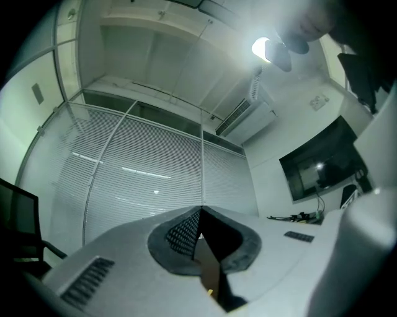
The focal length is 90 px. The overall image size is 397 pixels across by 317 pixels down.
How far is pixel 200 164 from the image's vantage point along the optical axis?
4.556 ft

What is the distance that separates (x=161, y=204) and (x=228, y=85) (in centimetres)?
241.4

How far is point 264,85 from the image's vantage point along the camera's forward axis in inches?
56.66

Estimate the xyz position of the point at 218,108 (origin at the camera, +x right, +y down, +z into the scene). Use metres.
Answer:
(0.443, -1.283, 2.184)

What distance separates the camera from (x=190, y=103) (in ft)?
6.635

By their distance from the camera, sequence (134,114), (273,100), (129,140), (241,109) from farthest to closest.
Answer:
(273,100) > (241,109) > (134,114) > (129,140)

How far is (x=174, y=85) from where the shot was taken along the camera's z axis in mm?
1678

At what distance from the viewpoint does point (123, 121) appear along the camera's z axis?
1.027 m

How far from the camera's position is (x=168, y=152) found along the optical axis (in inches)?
47.63

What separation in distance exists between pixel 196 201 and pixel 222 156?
0.986 m

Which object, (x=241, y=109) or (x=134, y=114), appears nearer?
(x=134, y=114)

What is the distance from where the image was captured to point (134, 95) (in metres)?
1.304

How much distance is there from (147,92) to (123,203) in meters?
2.012

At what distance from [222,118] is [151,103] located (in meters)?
1.791

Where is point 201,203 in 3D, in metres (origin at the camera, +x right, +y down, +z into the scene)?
(0.009, 0.563, 1.119)

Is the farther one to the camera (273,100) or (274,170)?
(273,100)

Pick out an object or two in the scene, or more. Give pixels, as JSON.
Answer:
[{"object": "bright ceiling lamp", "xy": [263, 47]}]

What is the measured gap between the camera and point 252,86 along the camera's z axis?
1.073 metres
